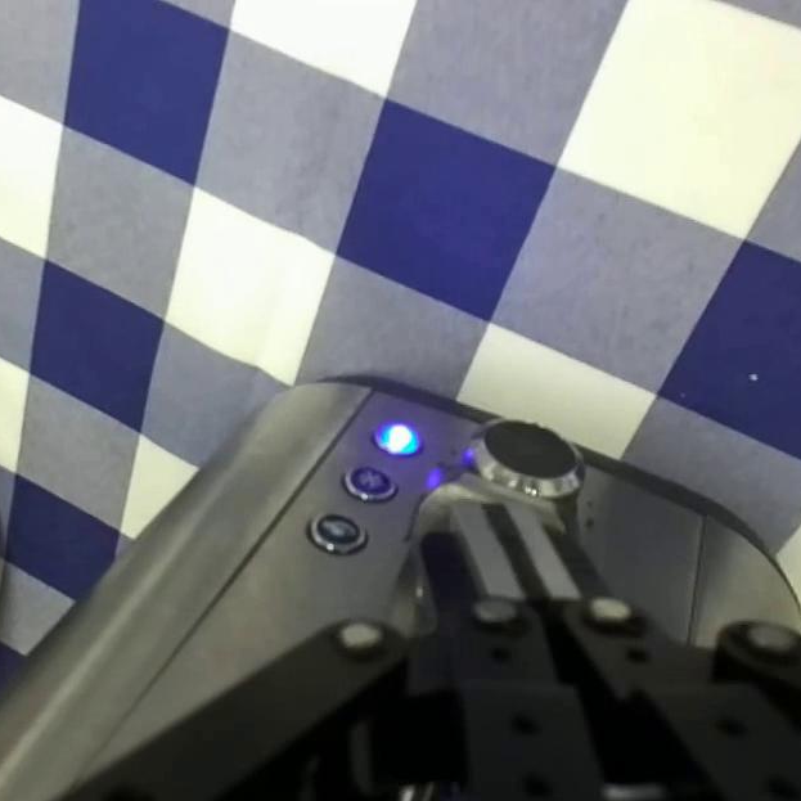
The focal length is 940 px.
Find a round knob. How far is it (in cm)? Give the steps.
Pixel: (518, 454)
Endpoints: (473, 441), (581, 475)
Apparent size = √((581 − 473)² + (475 − 441)²) = 113 px
True size ≈ 2.3 cm
Distance = focal length × true size / apparent size = 940 × 2.3 / 113 = 19.1 cm
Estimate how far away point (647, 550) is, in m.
0.196
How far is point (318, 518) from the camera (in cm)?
19.2
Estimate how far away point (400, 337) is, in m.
0.251
